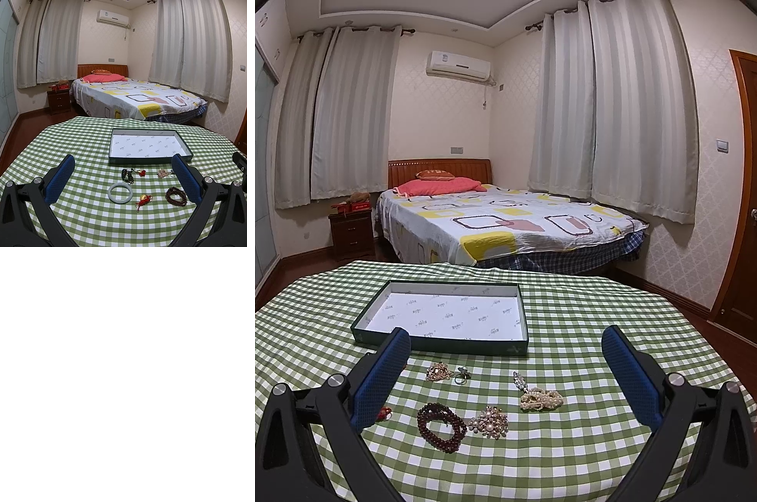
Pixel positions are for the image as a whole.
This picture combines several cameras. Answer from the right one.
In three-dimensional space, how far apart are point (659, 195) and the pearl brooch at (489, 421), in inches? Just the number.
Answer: 65.7
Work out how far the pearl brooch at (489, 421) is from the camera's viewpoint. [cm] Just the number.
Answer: 24.2
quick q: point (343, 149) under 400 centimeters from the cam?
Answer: Yes.
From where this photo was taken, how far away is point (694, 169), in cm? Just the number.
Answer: 110.5
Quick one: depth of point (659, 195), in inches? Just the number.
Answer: 53.4
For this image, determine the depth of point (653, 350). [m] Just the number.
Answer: 0.359
